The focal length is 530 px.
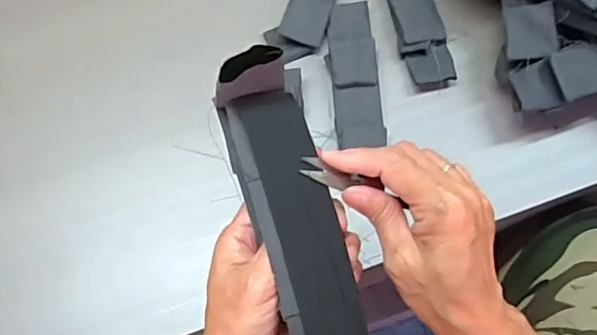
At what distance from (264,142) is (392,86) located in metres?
0.28

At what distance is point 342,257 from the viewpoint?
30.9 cm

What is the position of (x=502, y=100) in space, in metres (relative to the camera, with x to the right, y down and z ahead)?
(0.198, -0.063, 0.526)

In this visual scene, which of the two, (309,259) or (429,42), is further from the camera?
(429,42)

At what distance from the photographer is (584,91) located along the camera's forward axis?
485 millimetres

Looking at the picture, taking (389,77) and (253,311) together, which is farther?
(389,77)

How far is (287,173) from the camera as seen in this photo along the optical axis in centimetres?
31.2

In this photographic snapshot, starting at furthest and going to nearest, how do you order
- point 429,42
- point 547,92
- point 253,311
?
1. point 429,42
2. point 547,92
3. point 253,311

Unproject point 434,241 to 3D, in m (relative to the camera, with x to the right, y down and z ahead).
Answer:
(0.073, 0.040, 0.283)

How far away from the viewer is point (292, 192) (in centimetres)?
30.9

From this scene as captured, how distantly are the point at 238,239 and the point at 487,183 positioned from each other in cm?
29.7

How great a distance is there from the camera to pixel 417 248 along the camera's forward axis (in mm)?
294

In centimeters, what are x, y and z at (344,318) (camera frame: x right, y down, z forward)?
(2.7, 8.7, 30.0)

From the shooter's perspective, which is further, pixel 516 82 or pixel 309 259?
pixel 516 82

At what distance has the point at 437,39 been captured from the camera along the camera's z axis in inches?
21.96

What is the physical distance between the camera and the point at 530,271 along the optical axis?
55.2 cm

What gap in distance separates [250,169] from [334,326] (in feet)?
0.34

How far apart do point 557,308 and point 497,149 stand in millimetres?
161

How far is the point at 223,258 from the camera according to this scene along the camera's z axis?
0.31 m

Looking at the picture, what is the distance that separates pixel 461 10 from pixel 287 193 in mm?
382

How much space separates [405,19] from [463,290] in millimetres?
353

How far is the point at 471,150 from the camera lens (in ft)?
1.71

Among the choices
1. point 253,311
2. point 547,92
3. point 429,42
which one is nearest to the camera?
point 253,311
